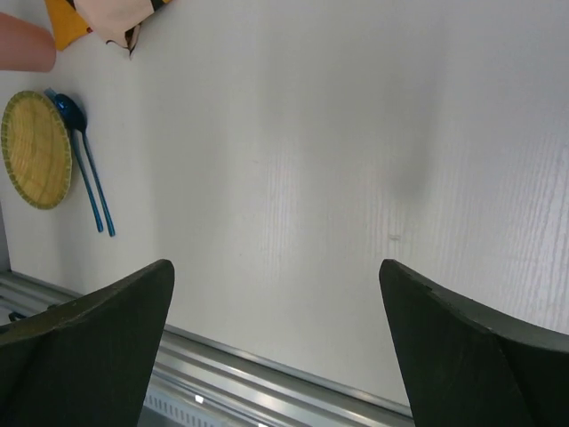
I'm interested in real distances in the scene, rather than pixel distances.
the spot at pixel (552, 39) to the spot at pixel (424, 14) dist ... 0.091 m
more distant of the spot at pixel (424, 14) / the spot at pixel (524, 373) ... the spot at pixel (424, 14)
distance from camera to the spot at pixel (552, 39) ... 0.243 m
